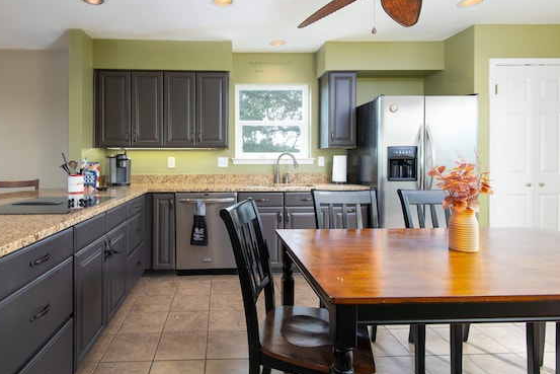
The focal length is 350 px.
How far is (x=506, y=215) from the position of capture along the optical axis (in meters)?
3.51

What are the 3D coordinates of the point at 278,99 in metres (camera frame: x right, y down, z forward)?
(-0.02, -1.06, 4.24)

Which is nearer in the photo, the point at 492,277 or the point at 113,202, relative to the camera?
the point at 492,277

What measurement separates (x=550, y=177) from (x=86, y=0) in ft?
14.6

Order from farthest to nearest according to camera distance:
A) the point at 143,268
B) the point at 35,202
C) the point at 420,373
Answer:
1. the point at 143,268
2. the point at 35,202
3. the point at 420,373

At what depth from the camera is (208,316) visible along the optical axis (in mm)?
2508

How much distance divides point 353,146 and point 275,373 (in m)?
2.65

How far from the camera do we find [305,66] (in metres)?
4.19

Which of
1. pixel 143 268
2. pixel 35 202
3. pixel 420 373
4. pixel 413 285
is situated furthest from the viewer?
pixel 143 268

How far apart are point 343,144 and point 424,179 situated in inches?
36.8

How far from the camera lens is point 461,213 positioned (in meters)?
1.43

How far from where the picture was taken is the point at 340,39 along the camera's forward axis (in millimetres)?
3753

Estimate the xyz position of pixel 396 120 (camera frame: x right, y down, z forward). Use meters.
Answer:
(1.10, -0.63, 3.36)

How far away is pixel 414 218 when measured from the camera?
3445 millimetres

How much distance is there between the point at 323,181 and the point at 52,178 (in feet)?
10.4

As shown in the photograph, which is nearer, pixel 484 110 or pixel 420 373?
pixel 420 373

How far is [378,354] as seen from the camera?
204 centimetres

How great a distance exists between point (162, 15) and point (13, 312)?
275 cm

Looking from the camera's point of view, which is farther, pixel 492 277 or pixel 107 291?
pixel 107 291

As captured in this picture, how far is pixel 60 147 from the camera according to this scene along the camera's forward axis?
154 inches

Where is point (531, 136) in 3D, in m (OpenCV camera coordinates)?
(2.41, -0.49, 3.49)

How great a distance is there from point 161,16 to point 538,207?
13.0ft

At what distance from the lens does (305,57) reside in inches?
165
